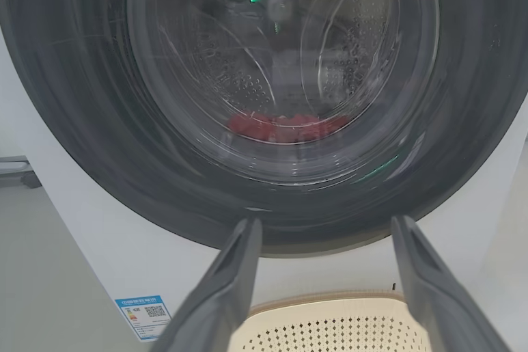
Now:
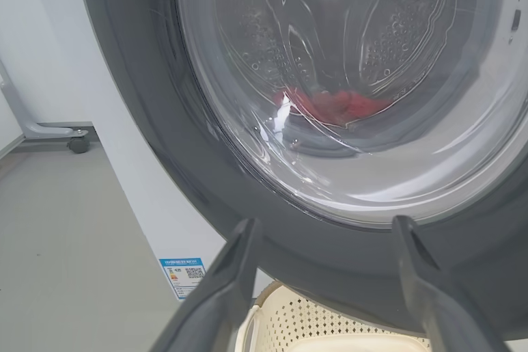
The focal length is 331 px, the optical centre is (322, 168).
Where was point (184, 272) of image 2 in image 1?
[143, 311]
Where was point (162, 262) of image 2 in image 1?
[119, 302]
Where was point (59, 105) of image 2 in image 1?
[11, 139]
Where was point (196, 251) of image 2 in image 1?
[154, 288]
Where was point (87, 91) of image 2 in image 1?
[25, 129]
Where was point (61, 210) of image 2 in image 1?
[14, 251]
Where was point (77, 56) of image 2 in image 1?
[11, 94]
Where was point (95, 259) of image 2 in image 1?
[51, 302]
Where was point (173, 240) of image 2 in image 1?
[130, 278]
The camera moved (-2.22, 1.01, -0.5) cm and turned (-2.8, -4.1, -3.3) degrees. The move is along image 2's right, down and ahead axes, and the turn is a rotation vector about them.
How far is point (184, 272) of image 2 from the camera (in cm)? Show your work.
In image 1: (143, 311)
Lens distortion: small
Without the rotation = (143, 311) rotated by (2.8, 4.1, 3.3) degrees = (168, 278)
Parallax in x = 168 - 184 = -16 px
Pixels from centre = 168 - 322 = -154 px
Depth = (focal length · move right - pixels from centre · move ahead) / parallax = (331 · (-2.22) - (-154) · (-0.5)) / (-16) = (-734.82 - 77) / (-16) = -811.82 / (-16) = 50.7 cm
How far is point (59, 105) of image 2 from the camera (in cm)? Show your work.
In image 1: (11, 139)
Lens distortion: too large to triangulate
Estimated depth ≈ 90.4 cm
